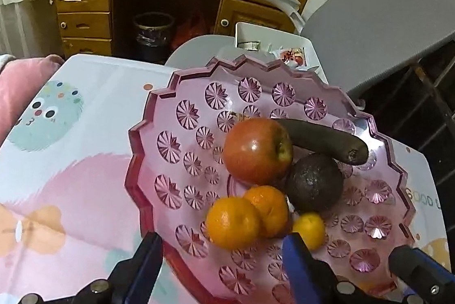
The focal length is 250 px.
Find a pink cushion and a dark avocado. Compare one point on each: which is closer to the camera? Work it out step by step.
Pink cushion: at (20, 81), depth ≈ 41.8 cm
Dark avocado: at (314, 180), depth ≈ 21.0 cm
Comparison: 21.0 < 41.8
Closer to the camera: dark avocado
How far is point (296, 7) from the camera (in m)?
0.690
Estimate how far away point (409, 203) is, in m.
0.202
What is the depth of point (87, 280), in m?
0.179
